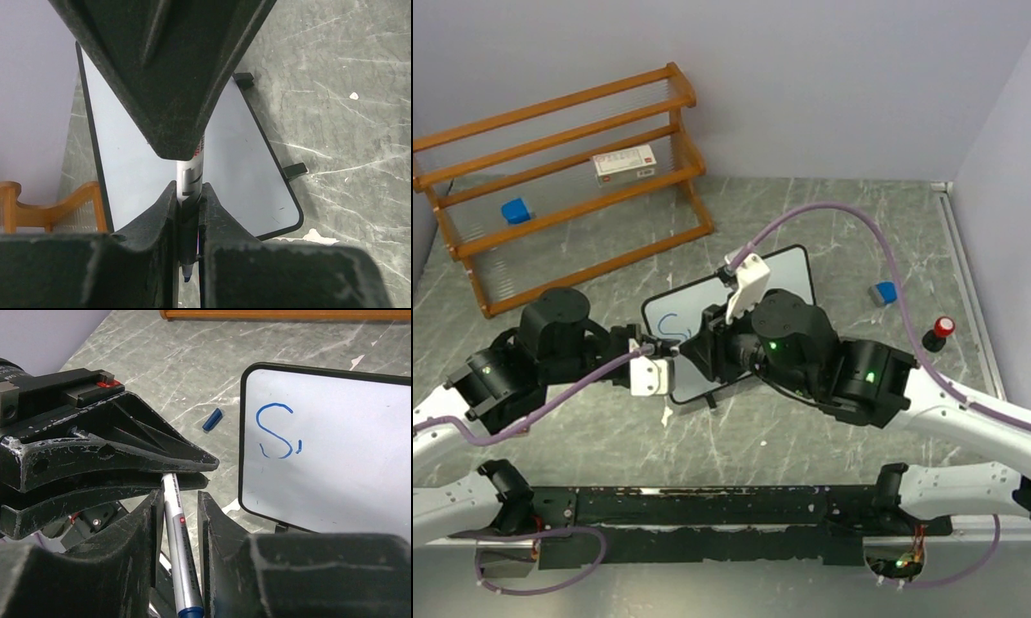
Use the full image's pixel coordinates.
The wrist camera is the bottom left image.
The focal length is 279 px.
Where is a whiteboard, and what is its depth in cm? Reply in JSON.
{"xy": [364, 457], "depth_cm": 26.0}
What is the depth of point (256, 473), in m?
0.337
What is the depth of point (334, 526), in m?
0.331
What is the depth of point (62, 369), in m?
0.637
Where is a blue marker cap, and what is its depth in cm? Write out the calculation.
Position in the image: (212, 420)
Edges: (205, 431), (221, 410)
Apparent size = sqrt((221 - 205)^2 + (431 - 410)^2) = 26 px
Real size ≈ 4.3 cm
Distance = focal length * real size / apparent size = 279 * 4.3 / 26 = 46.1 cm
